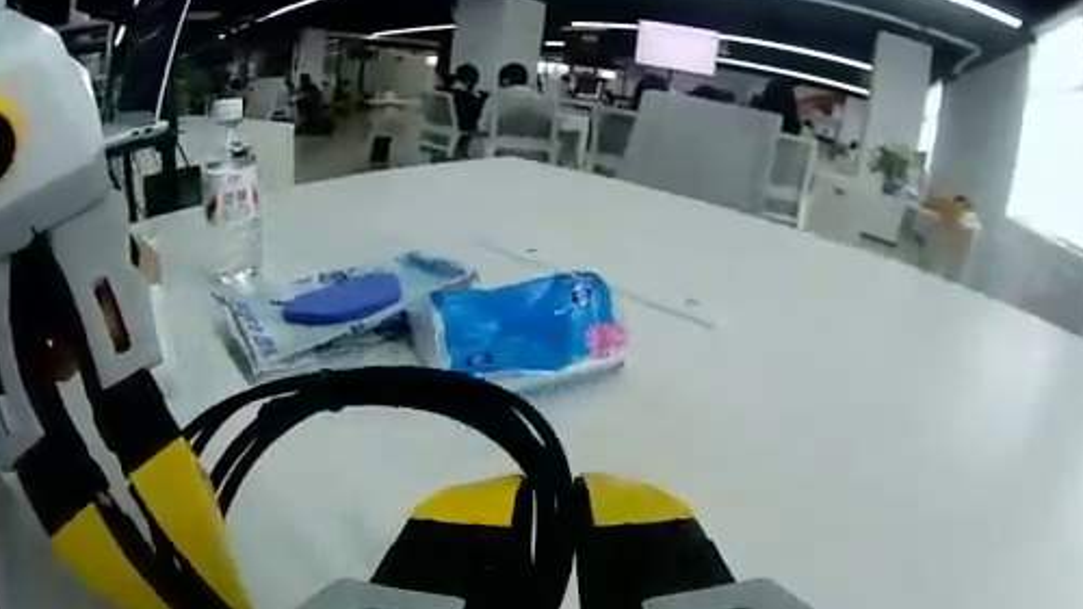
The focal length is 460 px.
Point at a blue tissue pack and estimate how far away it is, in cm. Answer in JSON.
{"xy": [549, 330], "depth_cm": 30.3}
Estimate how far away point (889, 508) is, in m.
0.202
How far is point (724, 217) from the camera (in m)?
0.847
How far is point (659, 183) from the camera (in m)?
1.351
